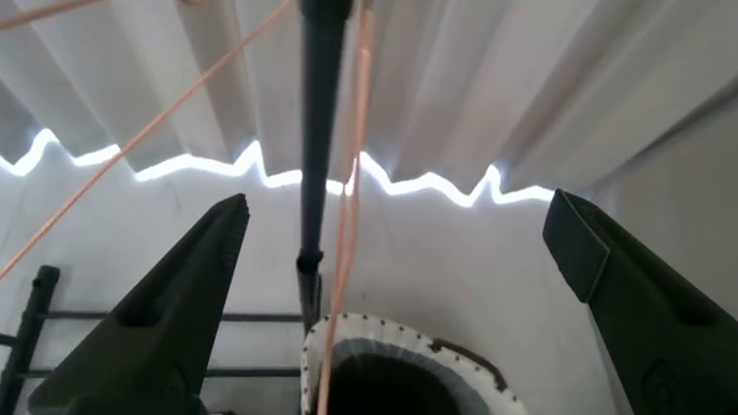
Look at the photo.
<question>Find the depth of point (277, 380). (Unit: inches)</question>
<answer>42.8 in</answer>
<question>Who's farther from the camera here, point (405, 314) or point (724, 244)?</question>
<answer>point (405, 314)</answer>
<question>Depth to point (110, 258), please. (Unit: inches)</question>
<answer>44.7 in</answer>
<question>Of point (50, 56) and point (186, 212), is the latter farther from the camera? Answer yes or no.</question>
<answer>yes</answer>
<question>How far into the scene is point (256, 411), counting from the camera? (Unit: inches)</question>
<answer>41.4 in</answer>
